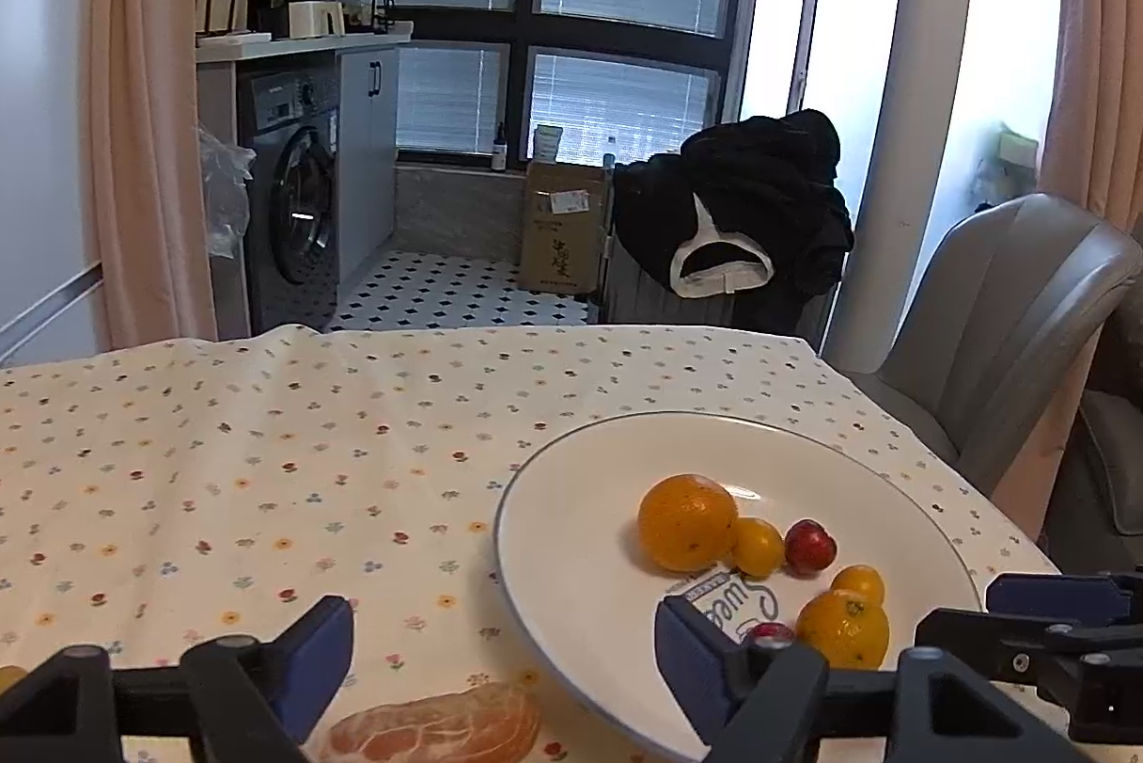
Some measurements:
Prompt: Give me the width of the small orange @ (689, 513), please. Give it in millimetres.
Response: about 41 mm

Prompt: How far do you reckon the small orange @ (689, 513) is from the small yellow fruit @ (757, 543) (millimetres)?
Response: about 37 mm

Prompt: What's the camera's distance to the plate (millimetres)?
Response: about 272 mm

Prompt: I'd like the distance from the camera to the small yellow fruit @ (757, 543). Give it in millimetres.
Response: about 286 mm

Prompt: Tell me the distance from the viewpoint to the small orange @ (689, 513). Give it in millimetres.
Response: about 277 mm

